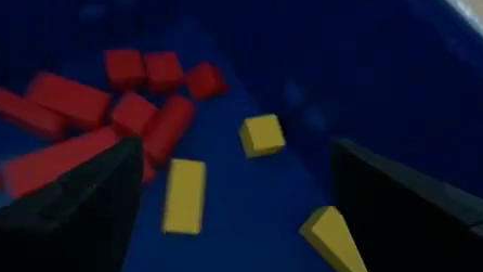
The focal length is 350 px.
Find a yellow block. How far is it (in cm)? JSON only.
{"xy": [184, 184], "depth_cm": 29.5}
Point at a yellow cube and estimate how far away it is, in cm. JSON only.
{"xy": [261, 131], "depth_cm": 31.9}
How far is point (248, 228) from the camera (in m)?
0.307
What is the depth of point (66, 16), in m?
0.279
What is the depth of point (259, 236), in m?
0.305
